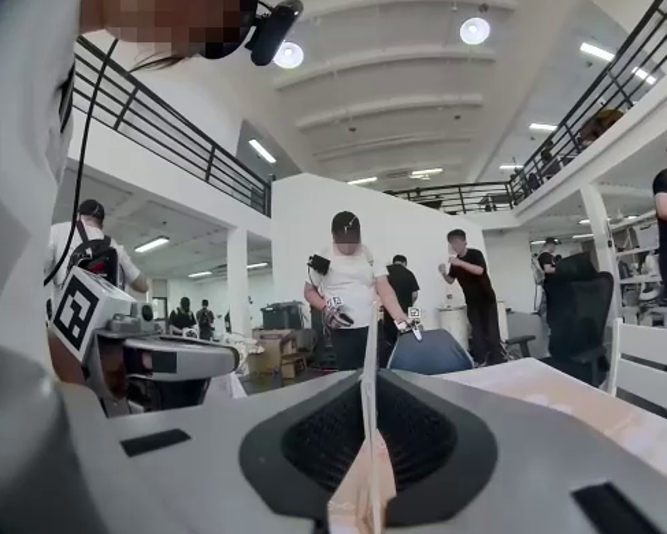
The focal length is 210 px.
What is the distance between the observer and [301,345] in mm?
2909

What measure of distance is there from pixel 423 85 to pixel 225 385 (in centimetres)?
676.8

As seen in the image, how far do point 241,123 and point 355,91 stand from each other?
289.9 centimetres

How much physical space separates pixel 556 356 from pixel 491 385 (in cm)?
108.8

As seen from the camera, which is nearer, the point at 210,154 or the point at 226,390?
the point at 226,390

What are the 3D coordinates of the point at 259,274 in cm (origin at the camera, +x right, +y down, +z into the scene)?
(-228.4, 22.2, 640.1)

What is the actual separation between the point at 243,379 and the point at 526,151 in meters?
8.903

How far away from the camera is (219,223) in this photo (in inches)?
128.53

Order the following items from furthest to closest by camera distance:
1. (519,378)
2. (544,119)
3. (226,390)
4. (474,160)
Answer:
(474,160)
(544,119)
(226,390)
(519,378)

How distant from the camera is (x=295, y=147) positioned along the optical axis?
585.8 centimetres

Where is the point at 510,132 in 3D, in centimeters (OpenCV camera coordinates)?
(423.2, -351.7, 349.6)

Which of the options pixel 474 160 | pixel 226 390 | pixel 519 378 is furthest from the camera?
pixel 474 160

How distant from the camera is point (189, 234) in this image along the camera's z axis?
416.2 centimetres

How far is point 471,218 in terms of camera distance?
157.68 inches

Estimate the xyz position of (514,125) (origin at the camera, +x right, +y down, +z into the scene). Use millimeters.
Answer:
(4144, -3550, 3245)

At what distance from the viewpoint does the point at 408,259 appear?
3.170 metres

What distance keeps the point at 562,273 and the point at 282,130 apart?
6464mm

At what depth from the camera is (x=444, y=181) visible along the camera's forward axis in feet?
22.705

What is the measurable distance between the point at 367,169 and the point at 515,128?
5.071 metres

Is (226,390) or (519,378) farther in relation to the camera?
(226,390)

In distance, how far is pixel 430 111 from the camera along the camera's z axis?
181.90 inches

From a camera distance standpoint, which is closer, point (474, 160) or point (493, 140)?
point (493, 140)

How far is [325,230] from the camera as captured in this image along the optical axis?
150.21 inches
